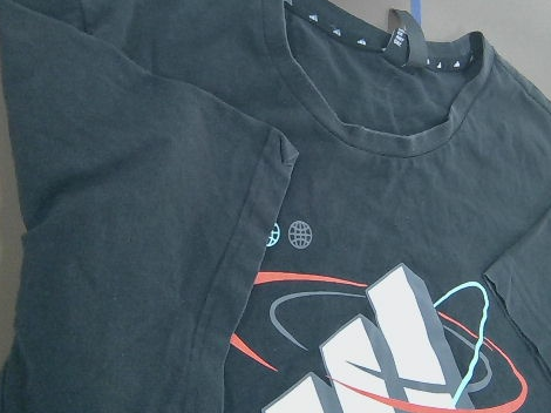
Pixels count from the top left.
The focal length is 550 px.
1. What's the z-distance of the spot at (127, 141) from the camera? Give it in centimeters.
29.6 centimeters
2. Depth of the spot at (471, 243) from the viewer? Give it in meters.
0.407 meters
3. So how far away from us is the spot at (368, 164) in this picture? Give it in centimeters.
37.5 centimeters
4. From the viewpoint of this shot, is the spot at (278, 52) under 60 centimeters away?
yes
